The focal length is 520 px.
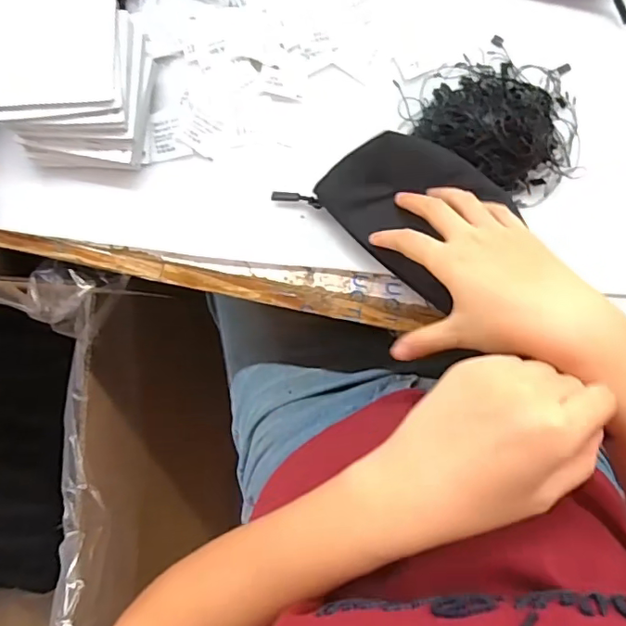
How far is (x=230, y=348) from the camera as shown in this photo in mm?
589

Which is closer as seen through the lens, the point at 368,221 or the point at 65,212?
the point at 368,221

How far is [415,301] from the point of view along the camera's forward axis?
0.429 meters

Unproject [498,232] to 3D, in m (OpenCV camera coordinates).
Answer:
(0.120, -0.052, 0.323)

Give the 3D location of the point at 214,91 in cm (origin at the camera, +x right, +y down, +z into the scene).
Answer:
(-8.4, -19.2, 45.0)

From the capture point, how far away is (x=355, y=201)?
41.0 centimetres

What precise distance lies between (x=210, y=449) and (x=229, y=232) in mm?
434

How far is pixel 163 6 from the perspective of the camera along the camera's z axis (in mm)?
459

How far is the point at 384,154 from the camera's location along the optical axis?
393 mm

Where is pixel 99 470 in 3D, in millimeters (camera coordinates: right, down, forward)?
(-255, 189, 667)

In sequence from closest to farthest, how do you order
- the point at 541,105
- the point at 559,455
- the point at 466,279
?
the point at 559,455 < the point at 466,279 < the point at 541,105

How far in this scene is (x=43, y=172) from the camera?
1.560ft

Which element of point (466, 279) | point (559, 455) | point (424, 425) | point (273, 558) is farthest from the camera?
point (466, 279)

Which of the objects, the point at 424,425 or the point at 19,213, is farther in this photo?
the point at 19,213

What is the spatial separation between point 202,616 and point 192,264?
0.267 meters

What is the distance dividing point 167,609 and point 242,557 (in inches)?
2.44

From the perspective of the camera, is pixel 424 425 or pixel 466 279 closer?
pixel 424 425

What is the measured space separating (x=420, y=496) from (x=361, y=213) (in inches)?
9.36

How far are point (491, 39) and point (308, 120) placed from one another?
0.549ft

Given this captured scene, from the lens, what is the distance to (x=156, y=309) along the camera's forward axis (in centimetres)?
71.0

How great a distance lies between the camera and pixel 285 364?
0.532m

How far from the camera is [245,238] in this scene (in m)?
0.455

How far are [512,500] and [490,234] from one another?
16.5 centimetres
